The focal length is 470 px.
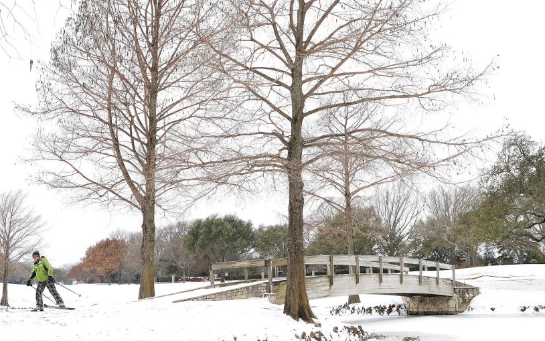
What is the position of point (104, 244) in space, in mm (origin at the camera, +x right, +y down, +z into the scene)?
(-22330, 9837, 60503)

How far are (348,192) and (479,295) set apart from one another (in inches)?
421

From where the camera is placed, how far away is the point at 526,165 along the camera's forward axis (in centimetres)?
2812

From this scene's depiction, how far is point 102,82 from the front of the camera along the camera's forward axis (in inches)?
639

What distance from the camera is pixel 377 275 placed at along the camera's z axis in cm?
1770

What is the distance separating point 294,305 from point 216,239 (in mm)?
37469

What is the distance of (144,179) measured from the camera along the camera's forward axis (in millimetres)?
14454

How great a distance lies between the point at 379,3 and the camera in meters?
12.1

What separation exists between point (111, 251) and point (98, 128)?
46473 mm

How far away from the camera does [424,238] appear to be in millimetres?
42815

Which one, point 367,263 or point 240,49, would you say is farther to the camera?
point 367,263

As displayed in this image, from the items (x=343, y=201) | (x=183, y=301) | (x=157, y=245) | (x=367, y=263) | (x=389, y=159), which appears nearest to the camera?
(x=389, y=159)

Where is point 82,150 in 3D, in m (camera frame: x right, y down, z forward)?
(-6.55, -0.69, 15.85)

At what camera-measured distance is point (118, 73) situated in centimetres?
1532

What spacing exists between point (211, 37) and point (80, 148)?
22.6 ft

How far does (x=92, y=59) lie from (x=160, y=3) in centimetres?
302

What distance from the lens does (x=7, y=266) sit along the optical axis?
27878 millimetres

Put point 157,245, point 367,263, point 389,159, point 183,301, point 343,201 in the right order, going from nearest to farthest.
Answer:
point 389,159, point 183,301, point 367,263, point 343,201, point 157,245

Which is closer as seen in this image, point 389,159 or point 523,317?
point 389,159

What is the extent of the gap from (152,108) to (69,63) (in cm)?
329

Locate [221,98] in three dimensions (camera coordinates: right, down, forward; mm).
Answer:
(-1312, -1845, 12149)

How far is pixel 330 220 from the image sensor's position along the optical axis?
74.3 ft
